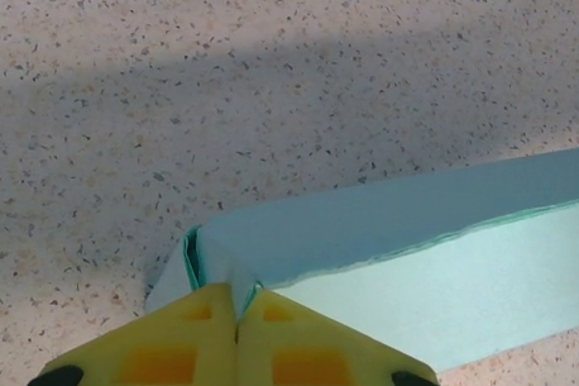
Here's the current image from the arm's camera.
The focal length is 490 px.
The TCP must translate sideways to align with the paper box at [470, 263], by 5 centimetres to the right.
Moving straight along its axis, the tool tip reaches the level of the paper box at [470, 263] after 2 centimetres.
